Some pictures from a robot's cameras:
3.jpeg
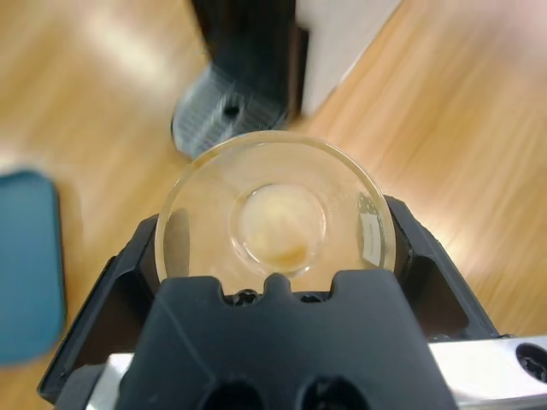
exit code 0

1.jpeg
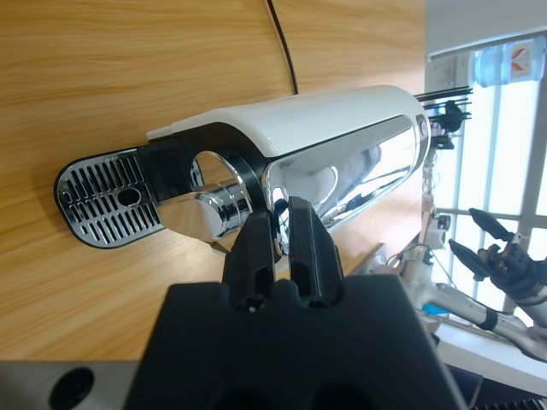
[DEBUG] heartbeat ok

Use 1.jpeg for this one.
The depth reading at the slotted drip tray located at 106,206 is 227 mm.
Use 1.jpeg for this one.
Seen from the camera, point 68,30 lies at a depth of 205 mm.
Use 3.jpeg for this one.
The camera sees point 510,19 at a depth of 243 mm.
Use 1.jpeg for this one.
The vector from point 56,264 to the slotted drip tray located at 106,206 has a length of 71 mm.
